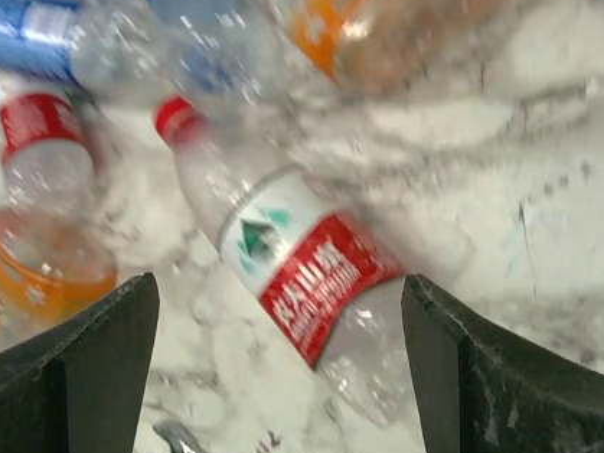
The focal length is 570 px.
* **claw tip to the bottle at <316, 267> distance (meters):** 0.12
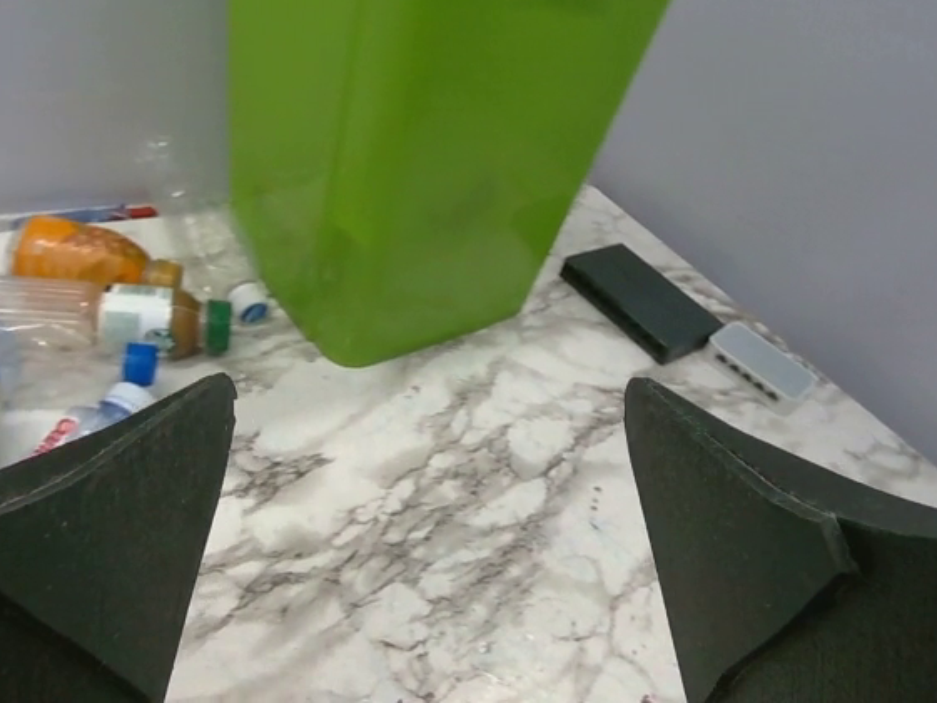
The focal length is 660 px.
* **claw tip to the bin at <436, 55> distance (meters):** 0.29
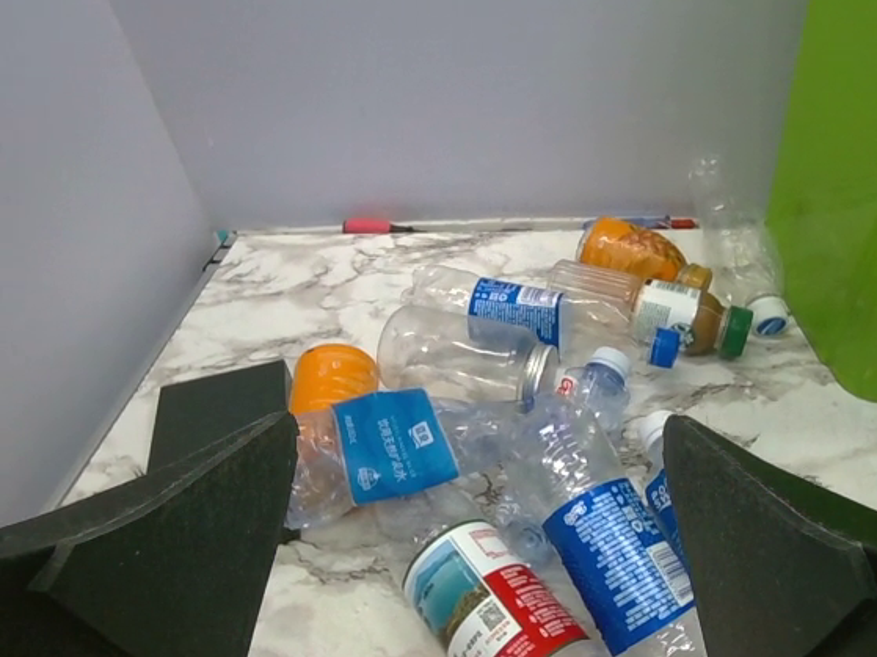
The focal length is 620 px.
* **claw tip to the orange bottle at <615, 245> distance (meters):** 0.43
